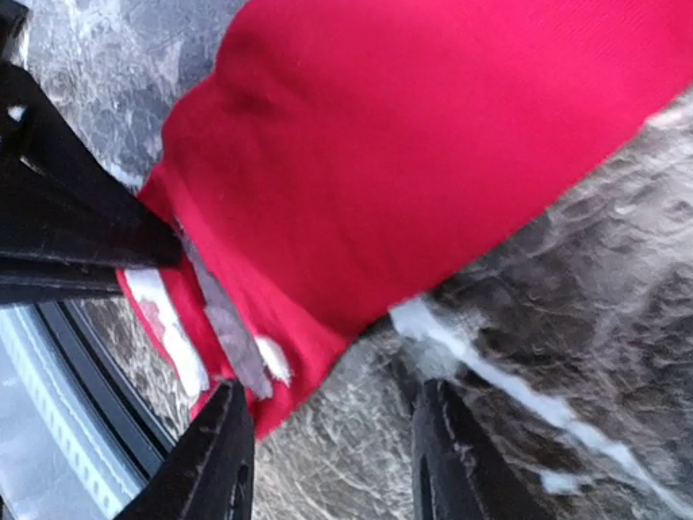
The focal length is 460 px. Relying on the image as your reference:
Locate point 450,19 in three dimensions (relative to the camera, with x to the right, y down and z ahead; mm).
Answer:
(21, -48, 83)

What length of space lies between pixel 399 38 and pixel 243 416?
79 mm

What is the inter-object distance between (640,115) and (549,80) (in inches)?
0.74

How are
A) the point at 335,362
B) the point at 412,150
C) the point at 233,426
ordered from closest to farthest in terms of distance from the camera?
the point at 233,426 < the point at 412,150 < the point at 335,362

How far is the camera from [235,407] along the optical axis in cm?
7.0

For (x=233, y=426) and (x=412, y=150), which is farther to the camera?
(x=412, y=150)

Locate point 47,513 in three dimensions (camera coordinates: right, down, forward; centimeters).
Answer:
(-26.3, 23.2, 31.2)

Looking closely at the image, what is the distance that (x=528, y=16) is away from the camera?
7.5cm

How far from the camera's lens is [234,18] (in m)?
0.109

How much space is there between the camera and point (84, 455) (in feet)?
0.721

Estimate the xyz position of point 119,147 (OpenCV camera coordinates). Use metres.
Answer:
(-0.085, -0.042, 0.156)

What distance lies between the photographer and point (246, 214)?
0.380ft

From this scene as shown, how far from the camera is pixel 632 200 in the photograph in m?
0.075

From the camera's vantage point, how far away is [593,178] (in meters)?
0.078

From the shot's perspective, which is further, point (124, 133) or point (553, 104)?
point (124, 133)

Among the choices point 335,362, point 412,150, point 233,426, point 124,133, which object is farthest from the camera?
point 124,133

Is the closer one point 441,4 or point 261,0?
point 441,4

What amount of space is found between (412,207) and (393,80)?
0.027 meters

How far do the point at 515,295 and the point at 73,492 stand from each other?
0.308 meters

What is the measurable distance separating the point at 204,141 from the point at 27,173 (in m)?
0.049

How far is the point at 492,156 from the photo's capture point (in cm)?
8.5

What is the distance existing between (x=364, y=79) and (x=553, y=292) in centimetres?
5.9

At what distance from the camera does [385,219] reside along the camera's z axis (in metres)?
0.099
